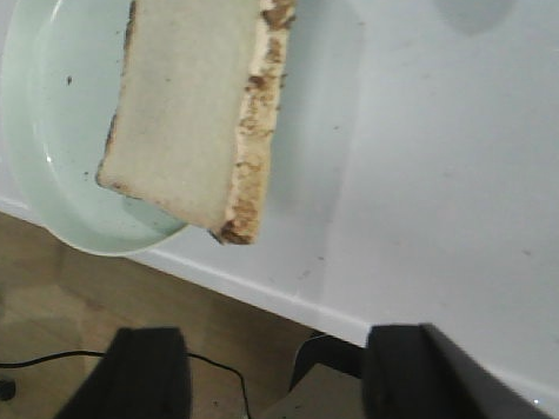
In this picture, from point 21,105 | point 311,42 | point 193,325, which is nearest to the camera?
point 311,42

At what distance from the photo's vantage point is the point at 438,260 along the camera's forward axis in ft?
0.72

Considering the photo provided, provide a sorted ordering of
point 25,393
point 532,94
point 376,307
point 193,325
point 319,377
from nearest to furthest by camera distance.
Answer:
1. point 532,94
2. point 376,307
3. point 319,377
4. point 193,325
5. point 25,393

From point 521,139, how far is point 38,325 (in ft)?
5.00

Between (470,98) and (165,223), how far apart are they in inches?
5.88

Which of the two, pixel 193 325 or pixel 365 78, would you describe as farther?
pixel 193 325

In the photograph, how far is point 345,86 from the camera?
0.801 feet

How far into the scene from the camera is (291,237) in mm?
252

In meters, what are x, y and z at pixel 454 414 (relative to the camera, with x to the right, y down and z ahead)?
(0.026, 0.030, 0.086)

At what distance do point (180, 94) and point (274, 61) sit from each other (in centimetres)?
4.9

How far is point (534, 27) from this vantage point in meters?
0.21

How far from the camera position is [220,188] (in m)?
0.22

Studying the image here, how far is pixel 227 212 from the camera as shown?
0.21 metres

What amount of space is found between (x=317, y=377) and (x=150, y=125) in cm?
67.8

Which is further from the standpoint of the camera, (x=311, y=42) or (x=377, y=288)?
(x=311, y=42)

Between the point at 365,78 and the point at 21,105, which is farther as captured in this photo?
the point at 21,105

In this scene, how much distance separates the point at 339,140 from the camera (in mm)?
243

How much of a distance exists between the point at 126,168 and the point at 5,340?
152.2cm

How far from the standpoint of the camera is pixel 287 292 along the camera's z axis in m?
0.25

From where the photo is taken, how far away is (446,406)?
0.09 metres

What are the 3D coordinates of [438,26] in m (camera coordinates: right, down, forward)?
(0.061, -0.070, 0.227)

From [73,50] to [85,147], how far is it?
0.190ft

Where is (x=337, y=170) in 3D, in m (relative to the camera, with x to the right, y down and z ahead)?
(0.024, -0.016, 0.243)
